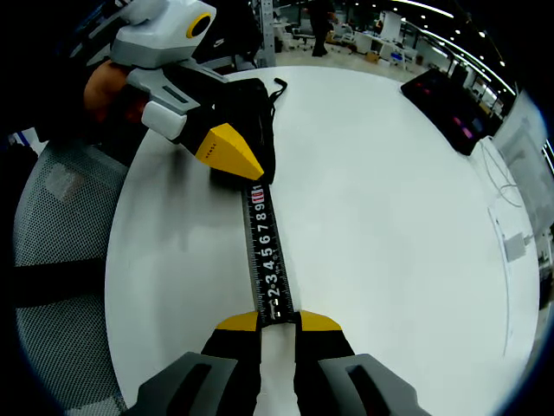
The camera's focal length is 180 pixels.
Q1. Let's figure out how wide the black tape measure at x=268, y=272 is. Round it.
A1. I'd say 2 centimetres.

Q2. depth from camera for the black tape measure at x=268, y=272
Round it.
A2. Around 12 centimetres.

